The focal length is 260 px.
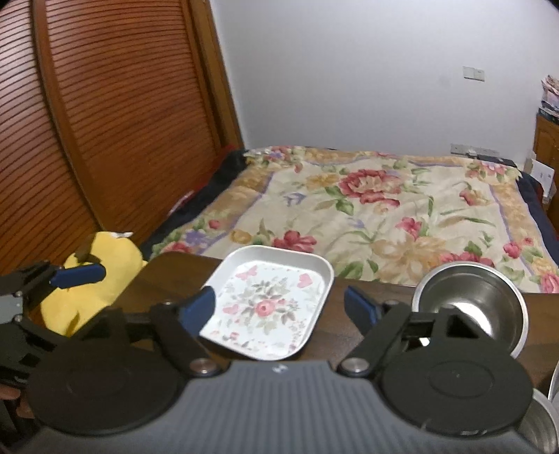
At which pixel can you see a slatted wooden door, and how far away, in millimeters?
[105, 122], 645 millimeters

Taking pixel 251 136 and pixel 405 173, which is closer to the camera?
pixel 405 173

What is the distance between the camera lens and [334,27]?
137.0 cm

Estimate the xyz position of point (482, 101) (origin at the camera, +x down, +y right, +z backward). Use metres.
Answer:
(-0.904, 1.428, -1.239)

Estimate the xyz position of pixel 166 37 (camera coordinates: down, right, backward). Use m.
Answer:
(-0.786, -0.470, -0.762)

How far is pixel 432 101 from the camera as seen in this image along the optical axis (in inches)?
56.52

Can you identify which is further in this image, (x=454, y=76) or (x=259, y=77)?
(x=259, y=77)

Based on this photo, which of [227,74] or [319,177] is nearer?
[319,177]

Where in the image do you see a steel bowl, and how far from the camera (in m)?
(472, 307), 0.211 m

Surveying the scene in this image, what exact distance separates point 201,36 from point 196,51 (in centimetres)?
8.5

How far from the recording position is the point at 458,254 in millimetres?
617

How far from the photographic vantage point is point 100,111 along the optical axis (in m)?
0.615

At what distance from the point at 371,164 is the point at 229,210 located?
2.185ft

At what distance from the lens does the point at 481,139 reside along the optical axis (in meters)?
1.407

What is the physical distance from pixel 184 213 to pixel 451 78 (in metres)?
1.852

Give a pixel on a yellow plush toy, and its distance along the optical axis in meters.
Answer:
[119, 264], 0.592 meters

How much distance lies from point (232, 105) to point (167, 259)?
197.3 cm

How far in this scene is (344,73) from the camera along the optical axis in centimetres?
157.1

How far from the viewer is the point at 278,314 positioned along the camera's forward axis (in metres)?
0.276

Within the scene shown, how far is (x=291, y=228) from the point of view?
84.8 centimetres
